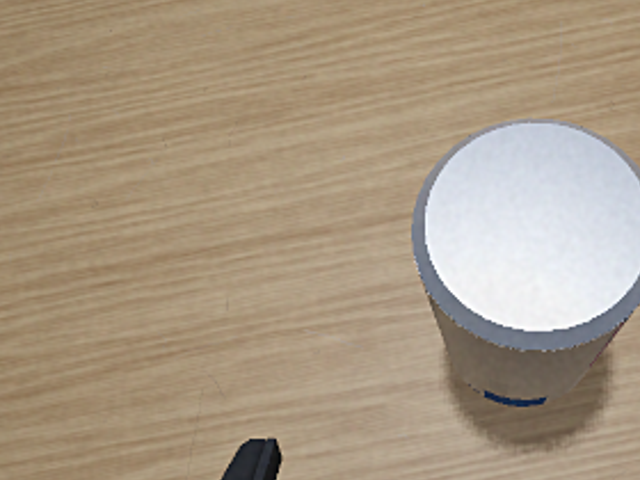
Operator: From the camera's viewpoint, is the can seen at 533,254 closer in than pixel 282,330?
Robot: Yes.
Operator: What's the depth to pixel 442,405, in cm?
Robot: Roughly 26.1 cm.
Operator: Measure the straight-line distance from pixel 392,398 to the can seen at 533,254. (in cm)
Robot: Roughly 13.5 cm.
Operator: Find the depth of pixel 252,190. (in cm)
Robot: Roughly 32.4 cm.
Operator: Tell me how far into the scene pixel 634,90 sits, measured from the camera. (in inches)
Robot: Roughly 11.5 in.
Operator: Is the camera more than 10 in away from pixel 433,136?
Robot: Yes.
